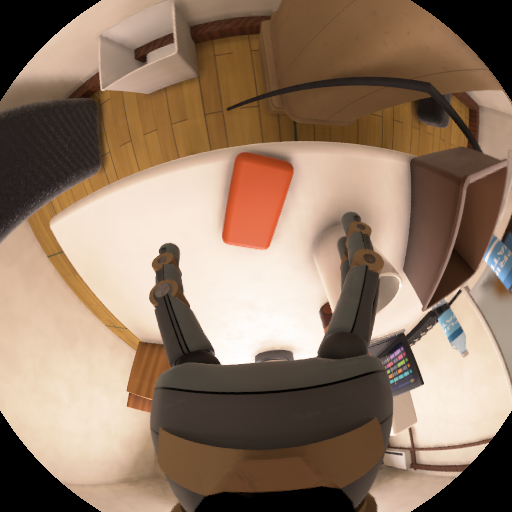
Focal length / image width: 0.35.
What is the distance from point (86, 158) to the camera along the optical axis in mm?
519

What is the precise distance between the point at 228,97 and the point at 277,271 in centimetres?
83.3

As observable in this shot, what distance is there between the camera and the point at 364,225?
90 millimetres

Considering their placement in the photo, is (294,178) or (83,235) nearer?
(294,178)

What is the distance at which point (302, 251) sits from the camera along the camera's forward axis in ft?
0.729

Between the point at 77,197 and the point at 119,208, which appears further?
the point at 77,197

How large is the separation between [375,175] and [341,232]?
80 mm

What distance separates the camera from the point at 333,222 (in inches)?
7.74

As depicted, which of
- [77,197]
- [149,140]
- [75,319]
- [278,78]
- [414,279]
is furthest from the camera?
[75,319]

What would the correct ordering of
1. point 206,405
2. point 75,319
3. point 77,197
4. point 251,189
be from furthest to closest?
point 75,319 > point 77,197 > point 251,189 > point 206,405

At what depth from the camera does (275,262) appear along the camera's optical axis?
23.2 centimetres

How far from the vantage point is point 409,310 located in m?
0.370

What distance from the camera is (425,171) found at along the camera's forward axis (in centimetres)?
11.8

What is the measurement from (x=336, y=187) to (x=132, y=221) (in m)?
0.240

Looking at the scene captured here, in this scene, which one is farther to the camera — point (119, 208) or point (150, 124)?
point (150, 124)

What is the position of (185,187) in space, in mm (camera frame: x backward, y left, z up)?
(-165, 72, 70)

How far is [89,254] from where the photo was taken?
0.689 feet

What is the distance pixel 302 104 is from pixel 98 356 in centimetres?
328.2

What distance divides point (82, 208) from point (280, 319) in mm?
377

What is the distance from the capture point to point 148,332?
36.5 centimetres

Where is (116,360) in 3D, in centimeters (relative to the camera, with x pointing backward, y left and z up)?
(-192.3, 223.2, -167.2)

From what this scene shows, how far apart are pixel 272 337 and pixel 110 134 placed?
1219 millimetres

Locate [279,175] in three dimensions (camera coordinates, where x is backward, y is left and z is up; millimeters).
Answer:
(-146, -20, 70)
